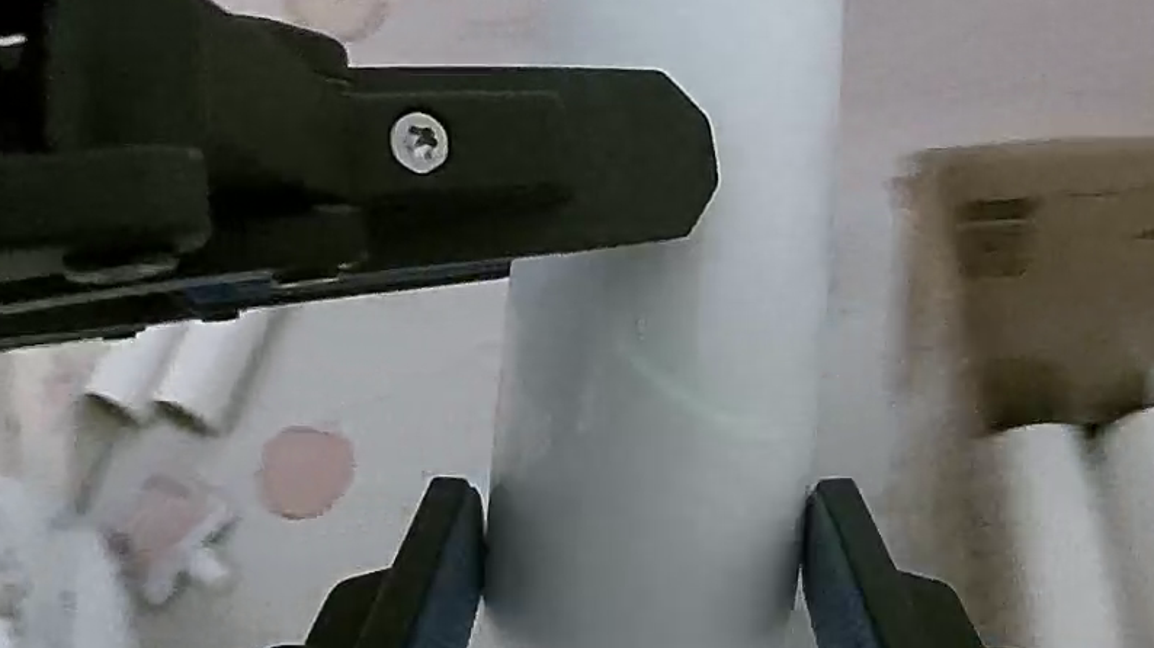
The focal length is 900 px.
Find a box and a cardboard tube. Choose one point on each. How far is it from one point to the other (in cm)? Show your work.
Box: at (1054, 265), depth ≈ 27.3 cm
Cardboard tube: at (659, 371), depth ≈ 10.9 cm
Difference in the image plane ≈ 13.6 cm
Depth difference = 27.3 − 10.9 = 16.4 cm
Total distance = √(difference in the image plane² + depth difference²) = √(13.6² + 16.4²) = 21.3 cm
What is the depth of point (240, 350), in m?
0.467
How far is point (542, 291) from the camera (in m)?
0.115
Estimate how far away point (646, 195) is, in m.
0.099
